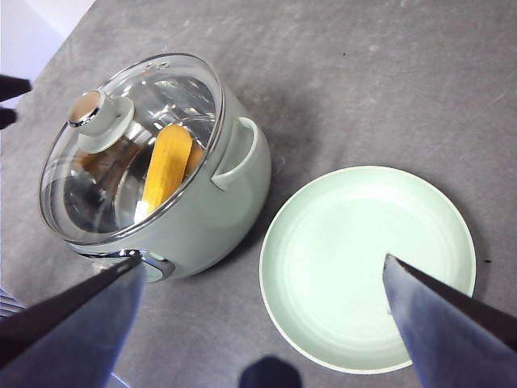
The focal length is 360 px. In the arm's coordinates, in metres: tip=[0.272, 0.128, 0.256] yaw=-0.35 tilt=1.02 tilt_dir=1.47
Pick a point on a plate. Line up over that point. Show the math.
Plate: pixel (329, 238)
Going straight down, the gripper lands at: (360, 367)
Offset right in the picture ≈ -0.017 m
Offset up in the picture ≈ 0.127 m
Picture right, in the arm's axes = (cos(yaw), sin(yaw)) = (cos(-0.35), sin(-0.35)) = (0.939, -0.343)
Picture up, in the arm's axes = (-sin(yaw), cos(yaw)) = (0.343, 0.939)
Move = offset right × picture right + offset up × picture up = -0.017 × (0.939, -0.343) + 0.127 × (0.343, 0.939) = (0.028, 0.125) m
Target = tip + move = (0.272, 0.128) + (0.028, 0.125) = (0.300, 0.253) m
Distance to move = √(0.028² + 0.125²) = 0.128 m
Lined up before the move (within 0.02 m)? 0.128 ≥ 0.02, so no
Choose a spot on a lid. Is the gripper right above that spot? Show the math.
Lid: pixel (119, 165)
Going straight down, the gripper lands at: (360, 367)
Offset right in the picture ≈ -0.262 m
Offset up in the picture ≈ 0.239 m
Picture right, in the arm's axes = (cos(yaw), sin(yaw)) = (cos(-0.35), sin(-0.35)) = (0.939, -0.343)
Picture up, in the arm's axes = (-sin(yaw), cos(yaw)) = (0.343, 0.939)
Move = offset right × picture right + offset up × picture up = -0.262 × (0.939, -0.343) + 0.239 × (0.343, 0.939) = (-0.164, 0.314) m
Target = tip + move = (0.272, 0.128) + (-0.164, 0.314) = (0.108, 0.442) m
Distance to move = √((-0.164)² + 0.314²) = 0.354 m
Lined up (within 0.02 m)? 0.354 ≥ 0.02, so no
